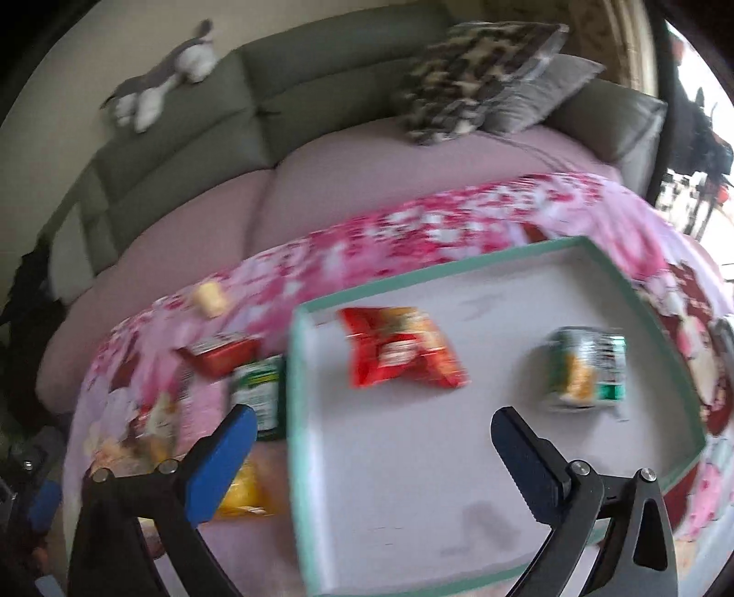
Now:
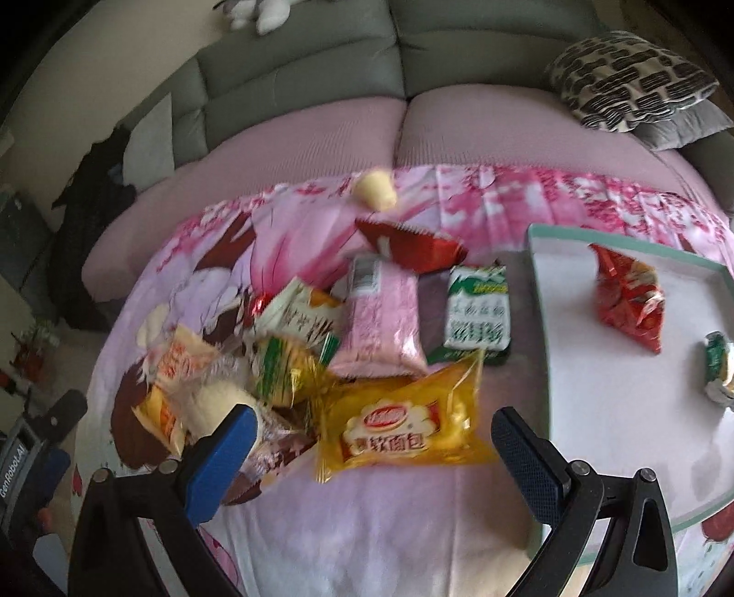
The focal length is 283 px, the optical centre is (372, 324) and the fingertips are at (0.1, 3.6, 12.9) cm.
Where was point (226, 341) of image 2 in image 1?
[134, 445]
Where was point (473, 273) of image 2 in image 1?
[253, 368]
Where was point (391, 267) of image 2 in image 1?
[201, 378]
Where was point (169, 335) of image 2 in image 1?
[102, 445]
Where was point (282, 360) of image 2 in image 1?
[151, 457]
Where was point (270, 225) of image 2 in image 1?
[149, 345]
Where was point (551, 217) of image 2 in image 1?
[343, 278]
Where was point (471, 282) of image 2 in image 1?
[248, 378]
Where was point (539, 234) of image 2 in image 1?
[312, 309]
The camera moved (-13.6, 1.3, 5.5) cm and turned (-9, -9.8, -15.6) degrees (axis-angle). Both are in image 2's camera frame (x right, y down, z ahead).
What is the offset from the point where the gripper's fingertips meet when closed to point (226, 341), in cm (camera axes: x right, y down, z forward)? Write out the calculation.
In image 1: (134, 445)
Lens distortion: too large to triangulate
Depth by eye ≈ 23.6 cm
Right of the camera ≈ -13.5 cm
Down from the camera ≈ 1.6 cm
From the fingertips = (right, down, depth) - fingertips = (-13.5, 1.6, 23.6) - (0.1, 3.6, 12.9) = (-13.6, -2.0, 10.7) cm
Between the fingers? no
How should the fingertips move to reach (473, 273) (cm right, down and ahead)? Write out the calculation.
In image 1: (253, 368)
Lens distortion: too large to triangulate
Depth by eye ≈ 18.6 cm
Right of the camera ≈ 7.0 cm
Down from the camera ≈ -3.5 cm
From the fingertips = (right, down, depth) - fingertips = (7.0, -3.5, 18.6) - (0.1, 3.6, 12.9) = (6.9, -7.1, 5.7) cm
Between the fingers? no
